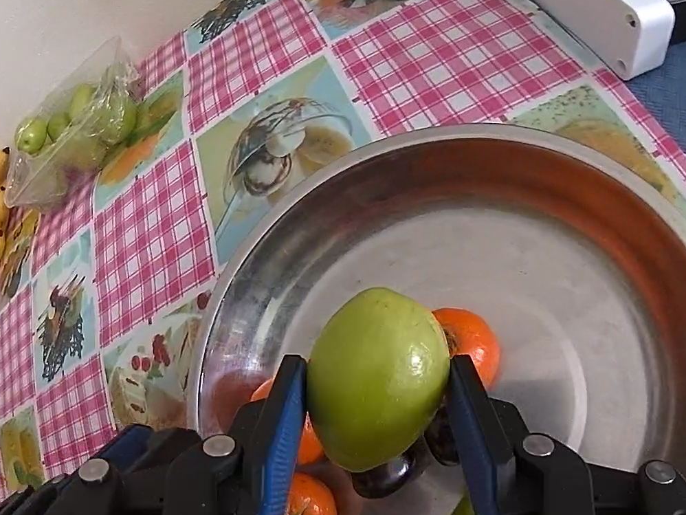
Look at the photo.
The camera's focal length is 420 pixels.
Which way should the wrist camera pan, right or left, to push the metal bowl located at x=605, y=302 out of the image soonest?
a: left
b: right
a
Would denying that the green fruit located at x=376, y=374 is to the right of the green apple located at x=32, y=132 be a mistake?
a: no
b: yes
b
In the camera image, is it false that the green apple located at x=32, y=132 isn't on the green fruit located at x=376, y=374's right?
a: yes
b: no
b
